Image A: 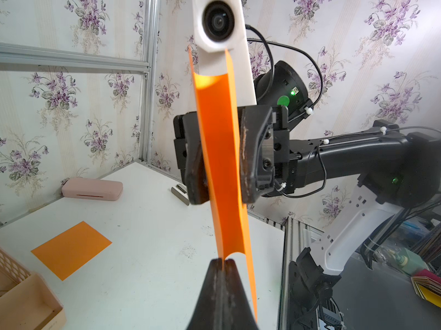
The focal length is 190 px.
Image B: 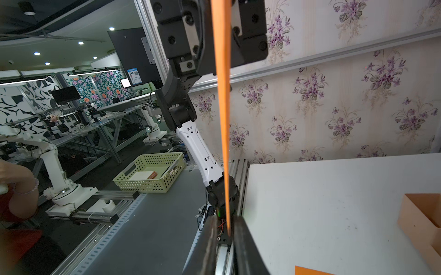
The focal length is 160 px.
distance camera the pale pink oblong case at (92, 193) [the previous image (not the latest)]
Along the camera's viewing axis, the pale pink oblong case at (92, 193) is 23.8 inches out.
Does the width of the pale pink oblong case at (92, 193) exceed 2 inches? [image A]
Yep.
